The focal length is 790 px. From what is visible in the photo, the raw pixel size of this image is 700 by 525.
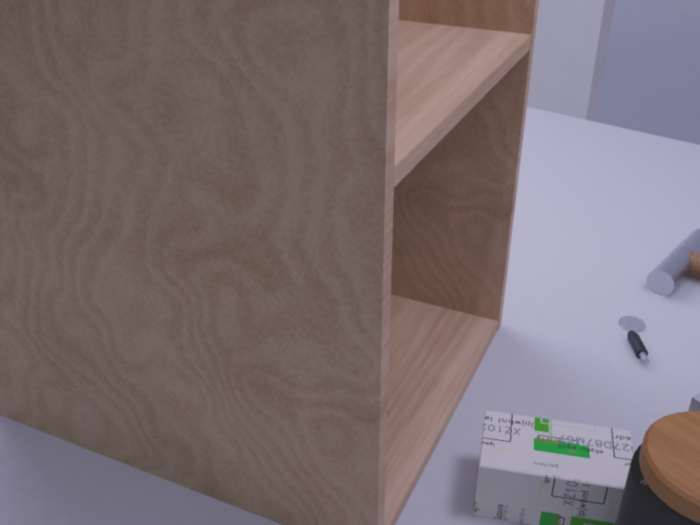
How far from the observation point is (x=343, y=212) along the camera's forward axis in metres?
0.38

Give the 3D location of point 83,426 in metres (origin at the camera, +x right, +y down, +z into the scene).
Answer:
(-0.191, 0.118, 0.564)

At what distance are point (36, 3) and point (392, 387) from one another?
1.222 feet

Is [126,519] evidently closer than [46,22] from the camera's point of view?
No

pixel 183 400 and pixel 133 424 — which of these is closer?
pixel 183 400

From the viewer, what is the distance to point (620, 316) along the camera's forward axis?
72.1 cm

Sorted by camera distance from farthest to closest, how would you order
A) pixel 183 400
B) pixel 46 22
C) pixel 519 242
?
pixel 519 242, pixel 183 400, pixel 46 22

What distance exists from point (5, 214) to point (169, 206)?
133 millimetres

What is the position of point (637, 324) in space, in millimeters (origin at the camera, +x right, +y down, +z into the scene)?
(259, 56, 707)

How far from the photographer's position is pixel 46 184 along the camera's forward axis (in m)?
0.46

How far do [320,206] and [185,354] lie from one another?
15.4cm

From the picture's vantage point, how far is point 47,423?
22.95 inches

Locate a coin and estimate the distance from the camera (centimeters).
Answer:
(632,324), 70.7 centimeters

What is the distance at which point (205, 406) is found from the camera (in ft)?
1.61

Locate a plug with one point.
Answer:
(638, 346)

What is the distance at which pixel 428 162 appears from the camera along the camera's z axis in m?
0.65

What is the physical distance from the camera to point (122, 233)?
450mm

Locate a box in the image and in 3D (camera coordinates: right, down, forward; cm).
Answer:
[550,471], at (12.6, 13.1, 49.4)

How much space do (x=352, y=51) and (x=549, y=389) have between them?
1.276 ft

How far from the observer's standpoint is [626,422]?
59.9 centimetres
